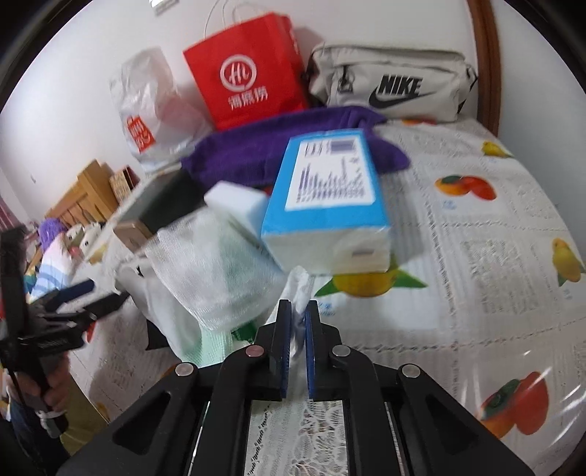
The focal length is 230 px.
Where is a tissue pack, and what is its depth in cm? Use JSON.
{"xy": [329, 197], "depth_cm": 15.7}
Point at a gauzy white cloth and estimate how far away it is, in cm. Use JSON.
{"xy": [216, 267], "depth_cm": 16.5}
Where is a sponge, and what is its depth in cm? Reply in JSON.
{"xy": [238, 199], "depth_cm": 20.3}
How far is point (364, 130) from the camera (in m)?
0.288
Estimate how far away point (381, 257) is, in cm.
15.8
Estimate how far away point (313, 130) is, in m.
0.390
